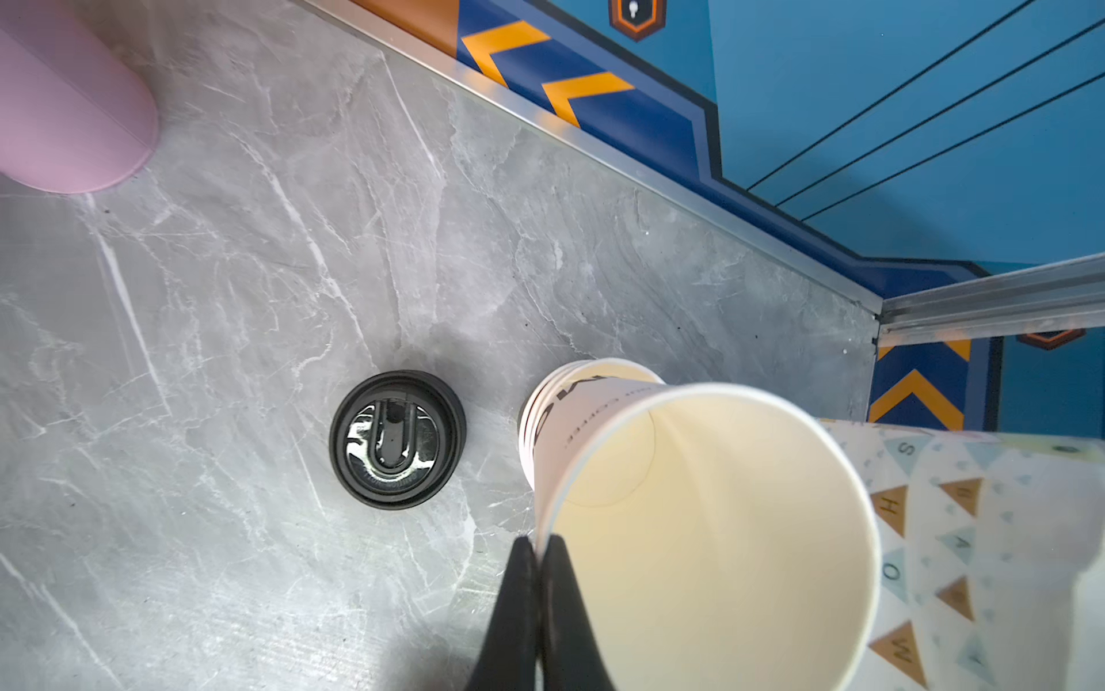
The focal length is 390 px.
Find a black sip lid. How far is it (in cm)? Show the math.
Position in the image: (397, 430)
Edge pixels: (330, 439), (464, 439)
Span in pixels = 464 - 330 = 134 px
True span ≈ 8.9 cm
Depth = focal length × true span / span in pixels = 390 × 8.9 / 134 = 25.9 cm
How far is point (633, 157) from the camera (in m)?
0.421
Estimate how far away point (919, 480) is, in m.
0.144
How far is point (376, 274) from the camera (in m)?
0.321
